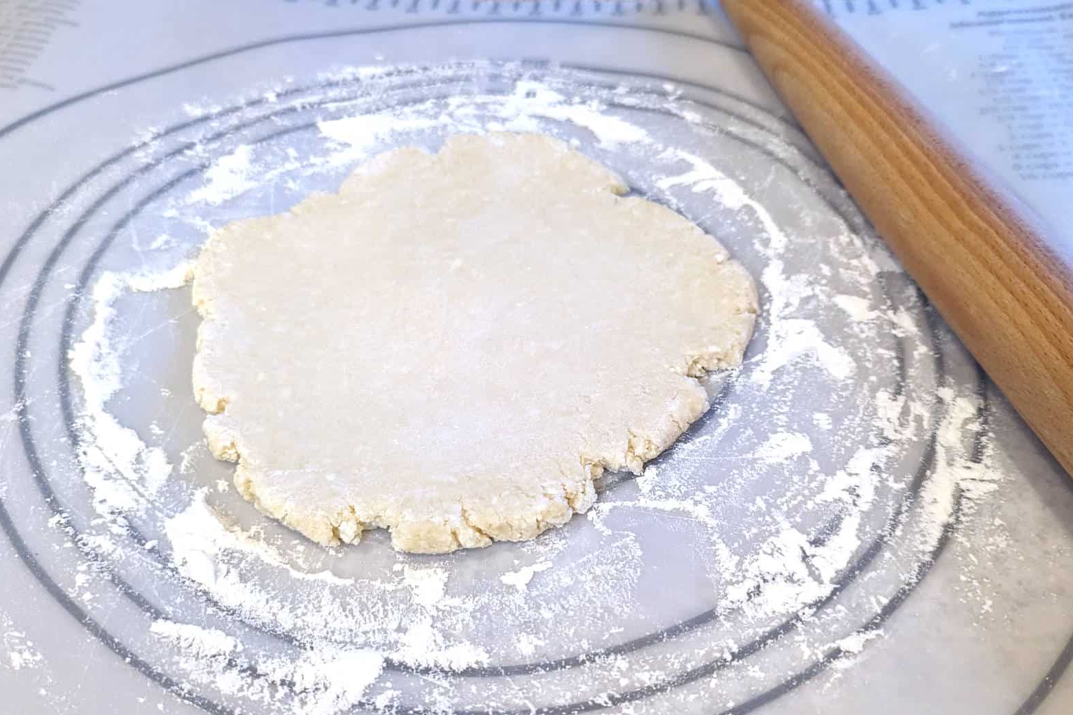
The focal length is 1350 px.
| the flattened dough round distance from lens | 13.7 in |
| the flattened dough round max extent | 5.7 in |
